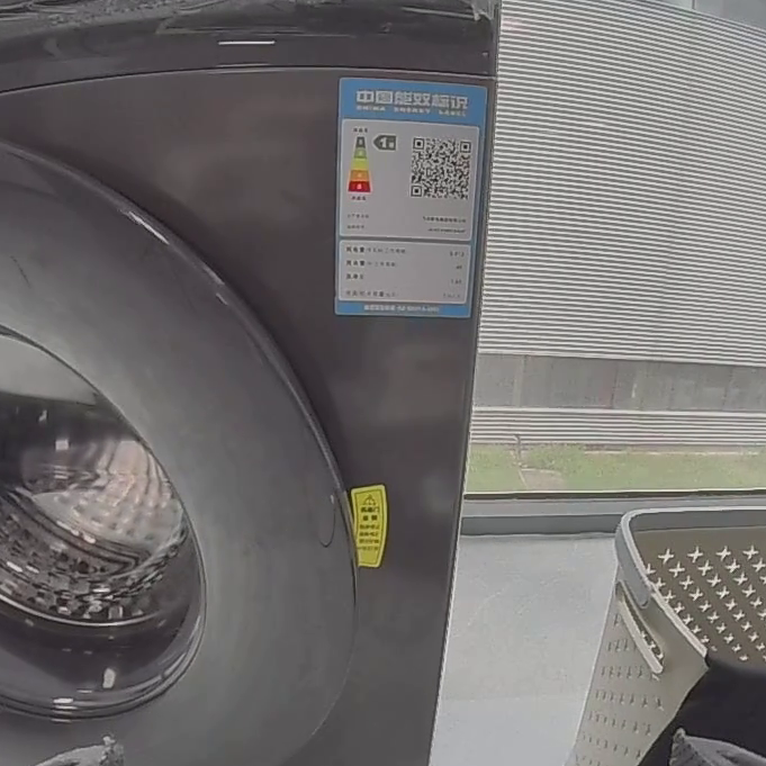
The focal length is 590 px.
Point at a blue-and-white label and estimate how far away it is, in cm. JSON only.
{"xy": [413, 137], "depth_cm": 24.3}
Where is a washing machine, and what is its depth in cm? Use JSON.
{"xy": [68, 198], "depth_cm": 21.3}
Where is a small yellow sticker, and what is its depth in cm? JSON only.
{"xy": [368, 504], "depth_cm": 32.7}
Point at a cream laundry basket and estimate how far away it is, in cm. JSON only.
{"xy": [750, 582], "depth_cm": 65.6}
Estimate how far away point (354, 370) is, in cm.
29.2
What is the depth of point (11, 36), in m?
0.203
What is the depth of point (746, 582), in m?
0.656
